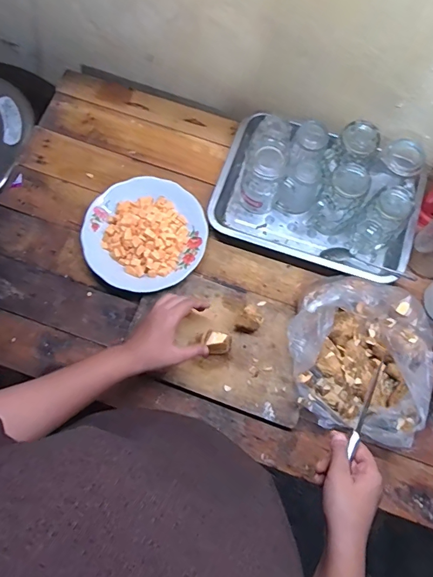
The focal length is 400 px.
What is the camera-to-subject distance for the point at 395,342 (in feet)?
2.085

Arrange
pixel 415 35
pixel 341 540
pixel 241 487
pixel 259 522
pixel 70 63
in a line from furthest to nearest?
pixel 70 63
pixel 415 35
pixel 341 540
pixel 241 487
pixel 259 522

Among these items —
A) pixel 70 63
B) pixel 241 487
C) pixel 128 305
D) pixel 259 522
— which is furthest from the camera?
pixel 70 63

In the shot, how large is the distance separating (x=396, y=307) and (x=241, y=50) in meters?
0.490

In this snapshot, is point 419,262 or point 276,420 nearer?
point 276,420

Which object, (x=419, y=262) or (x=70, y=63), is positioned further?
(x=70, y=63)

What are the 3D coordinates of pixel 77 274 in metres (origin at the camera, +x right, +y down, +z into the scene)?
(-0.245, -0.024, 0.710)

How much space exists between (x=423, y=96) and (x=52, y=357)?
721 mm

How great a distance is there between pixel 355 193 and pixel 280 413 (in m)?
0.361

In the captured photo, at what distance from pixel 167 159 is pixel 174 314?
354 millimetres

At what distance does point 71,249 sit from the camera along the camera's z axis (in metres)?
0.719

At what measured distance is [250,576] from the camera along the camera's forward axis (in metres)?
0.253

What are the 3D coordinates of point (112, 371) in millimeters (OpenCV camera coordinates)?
(-133, 106, 515)

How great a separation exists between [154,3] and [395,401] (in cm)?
75.0

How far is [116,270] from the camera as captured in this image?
0.689 meters

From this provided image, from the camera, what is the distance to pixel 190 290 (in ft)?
2.255

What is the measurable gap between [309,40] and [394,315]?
44.4 cm

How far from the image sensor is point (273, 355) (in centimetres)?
65.8

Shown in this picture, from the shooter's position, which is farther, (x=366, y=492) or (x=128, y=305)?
(x=128, y=305)

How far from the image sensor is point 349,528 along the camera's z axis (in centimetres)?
42.0

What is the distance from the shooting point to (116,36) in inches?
29.75

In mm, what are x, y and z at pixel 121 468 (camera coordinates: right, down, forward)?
(-65, 122, 274)

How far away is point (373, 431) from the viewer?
589 millimetres
